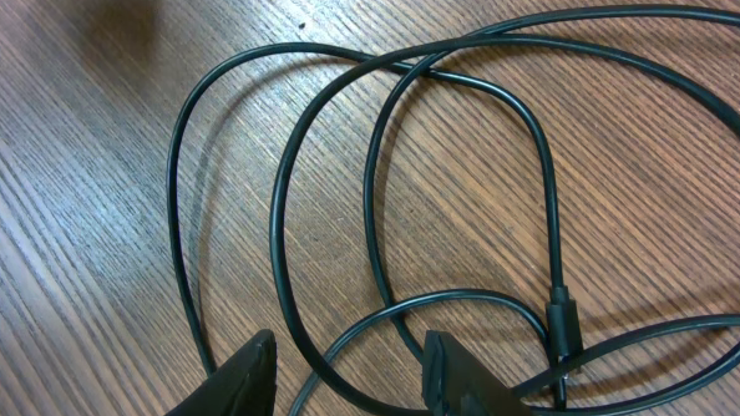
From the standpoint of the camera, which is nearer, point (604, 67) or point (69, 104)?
point (604, 67)

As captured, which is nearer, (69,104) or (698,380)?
(698,380)

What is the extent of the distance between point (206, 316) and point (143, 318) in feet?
0.09

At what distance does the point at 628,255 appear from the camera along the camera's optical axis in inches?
5.18

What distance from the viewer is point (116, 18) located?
16.2 cm

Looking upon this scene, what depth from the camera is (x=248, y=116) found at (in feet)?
0.50

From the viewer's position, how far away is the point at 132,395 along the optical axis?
0.15 m

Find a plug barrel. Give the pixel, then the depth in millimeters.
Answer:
(564,321), 126 millimeters

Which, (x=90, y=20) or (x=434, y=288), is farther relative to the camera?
(x=90, y=20)

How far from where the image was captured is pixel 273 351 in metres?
0.09

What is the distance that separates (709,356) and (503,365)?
61 millimetres

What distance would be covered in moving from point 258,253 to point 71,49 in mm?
121

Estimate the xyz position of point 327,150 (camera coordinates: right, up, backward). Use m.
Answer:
(-0.016, 0.021, -0.147)

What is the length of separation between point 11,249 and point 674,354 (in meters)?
0.25

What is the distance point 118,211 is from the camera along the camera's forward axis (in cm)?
15.8

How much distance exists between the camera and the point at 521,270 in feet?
0.45

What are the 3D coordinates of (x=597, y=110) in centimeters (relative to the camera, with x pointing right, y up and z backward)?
(7.5, 3.2, -13.5)

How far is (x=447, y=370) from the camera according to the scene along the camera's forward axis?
0.260 feet
